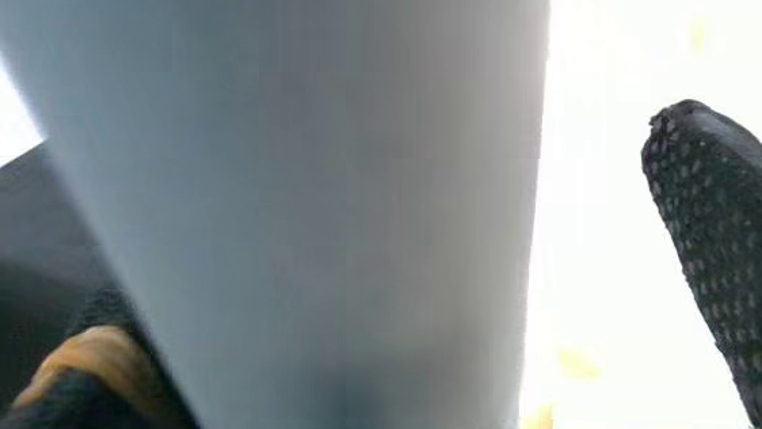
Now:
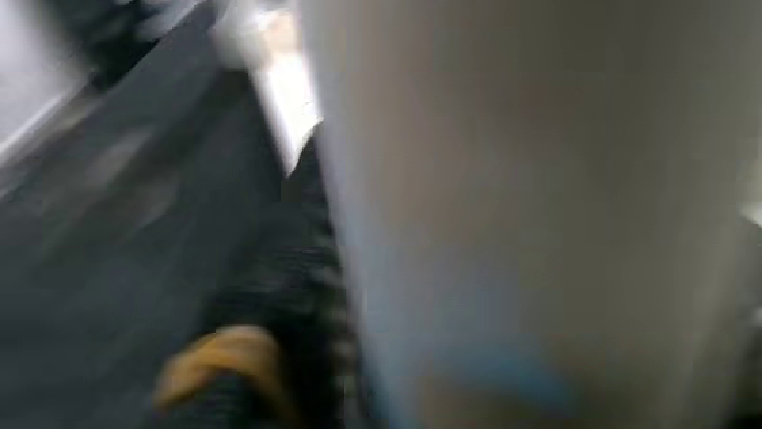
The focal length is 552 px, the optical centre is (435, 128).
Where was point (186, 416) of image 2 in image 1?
on the gripper
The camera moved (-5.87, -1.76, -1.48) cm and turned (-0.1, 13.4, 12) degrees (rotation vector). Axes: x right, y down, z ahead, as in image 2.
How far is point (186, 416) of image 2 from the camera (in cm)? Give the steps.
Same point in image 1: it moves with the camera, so can't triangulate
Depth ≈ 6.5 cm
